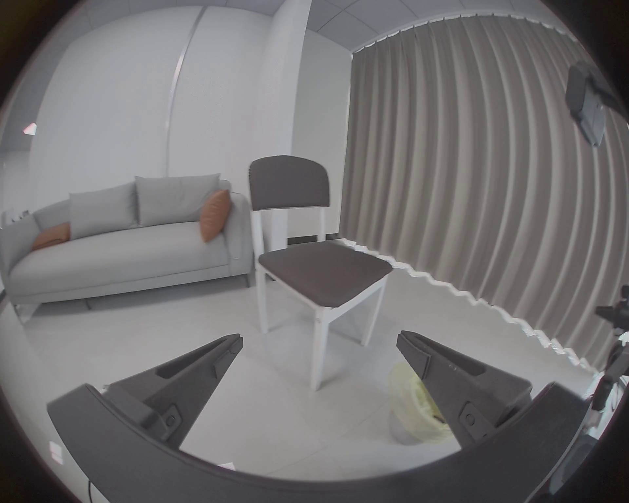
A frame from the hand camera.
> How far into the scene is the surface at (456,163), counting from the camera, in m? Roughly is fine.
1.05 m
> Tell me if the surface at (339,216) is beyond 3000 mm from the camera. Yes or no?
no
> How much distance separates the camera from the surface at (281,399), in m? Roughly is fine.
0.48 m
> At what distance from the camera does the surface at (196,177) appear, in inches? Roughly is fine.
45 in
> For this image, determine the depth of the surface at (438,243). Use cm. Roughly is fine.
134 cm
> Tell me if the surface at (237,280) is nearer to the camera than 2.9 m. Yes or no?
yes
